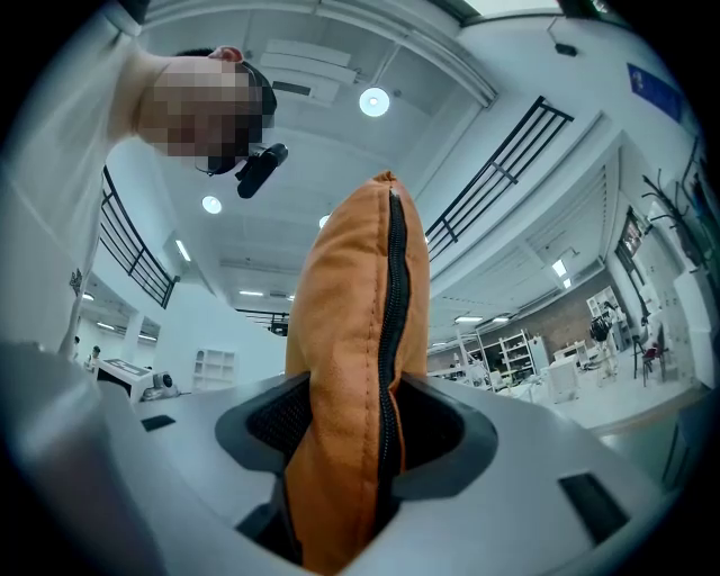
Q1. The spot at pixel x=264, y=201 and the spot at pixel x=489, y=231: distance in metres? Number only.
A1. 5.48

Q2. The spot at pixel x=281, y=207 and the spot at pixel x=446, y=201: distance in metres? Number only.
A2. 4.46

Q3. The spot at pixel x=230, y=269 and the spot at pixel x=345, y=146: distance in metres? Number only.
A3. 6.66

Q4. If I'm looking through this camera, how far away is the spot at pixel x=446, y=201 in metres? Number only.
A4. 2.86

